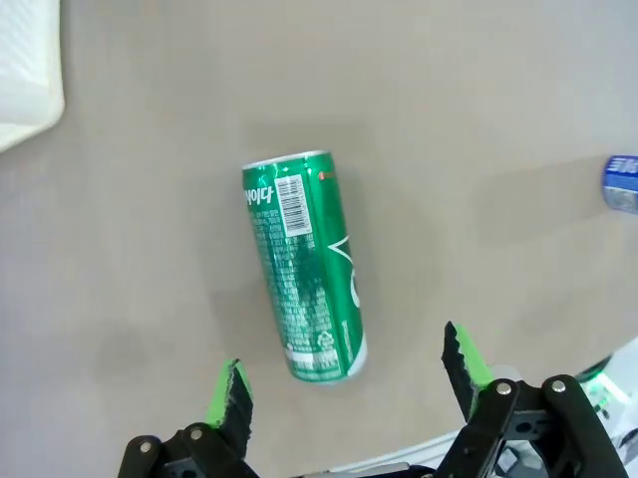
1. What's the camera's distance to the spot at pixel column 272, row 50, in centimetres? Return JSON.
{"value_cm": 20.8}
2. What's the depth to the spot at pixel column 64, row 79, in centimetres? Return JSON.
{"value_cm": 19.2}
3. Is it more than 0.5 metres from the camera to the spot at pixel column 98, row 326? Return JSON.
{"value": false}
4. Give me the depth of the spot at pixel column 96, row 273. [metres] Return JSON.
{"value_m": 0.225}
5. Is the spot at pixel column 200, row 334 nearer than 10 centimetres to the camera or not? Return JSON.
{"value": false}
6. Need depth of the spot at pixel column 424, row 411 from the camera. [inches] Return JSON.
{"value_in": 11.0}
